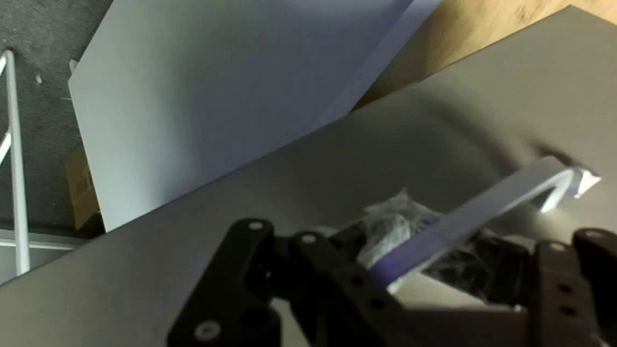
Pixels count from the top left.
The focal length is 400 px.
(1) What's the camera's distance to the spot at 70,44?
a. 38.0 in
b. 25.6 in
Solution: a
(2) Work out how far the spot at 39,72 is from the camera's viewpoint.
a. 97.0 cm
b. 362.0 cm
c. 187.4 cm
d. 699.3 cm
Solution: a
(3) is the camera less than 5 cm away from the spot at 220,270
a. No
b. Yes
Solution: a
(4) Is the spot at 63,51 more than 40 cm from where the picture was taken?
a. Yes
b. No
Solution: a
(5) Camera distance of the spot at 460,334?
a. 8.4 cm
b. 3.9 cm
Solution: a
